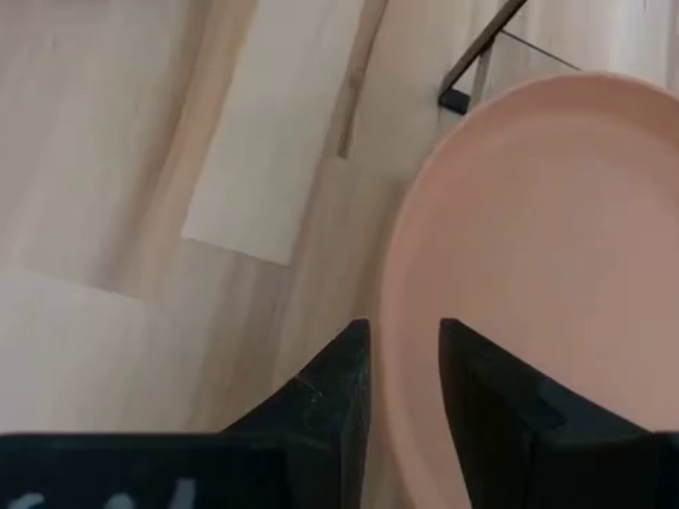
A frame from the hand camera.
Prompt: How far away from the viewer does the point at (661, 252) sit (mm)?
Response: 185

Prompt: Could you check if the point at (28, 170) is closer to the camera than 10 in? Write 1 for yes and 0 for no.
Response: 1

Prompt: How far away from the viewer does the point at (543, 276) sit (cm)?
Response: 17.0

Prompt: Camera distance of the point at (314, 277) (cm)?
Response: 17.9

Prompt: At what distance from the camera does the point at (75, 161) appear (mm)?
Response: 167

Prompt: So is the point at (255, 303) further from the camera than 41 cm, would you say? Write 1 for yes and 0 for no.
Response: 0

